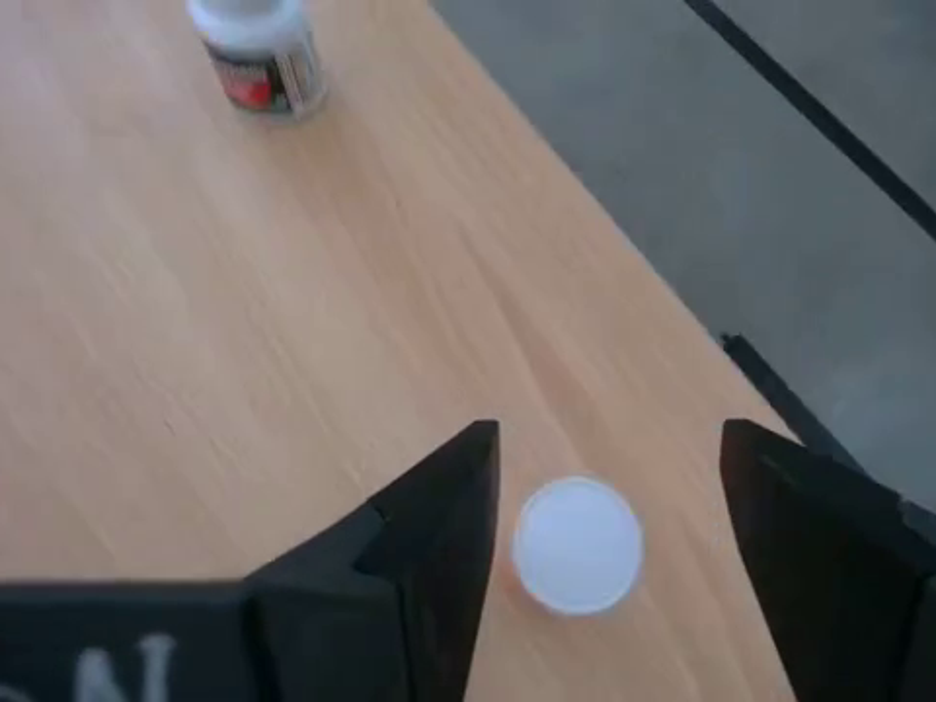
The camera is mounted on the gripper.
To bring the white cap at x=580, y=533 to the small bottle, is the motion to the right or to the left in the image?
left
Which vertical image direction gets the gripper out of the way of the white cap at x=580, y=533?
up
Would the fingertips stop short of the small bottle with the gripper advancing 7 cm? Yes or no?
yes
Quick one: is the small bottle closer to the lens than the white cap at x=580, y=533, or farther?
farther
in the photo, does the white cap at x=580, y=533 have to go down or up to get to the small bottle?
up
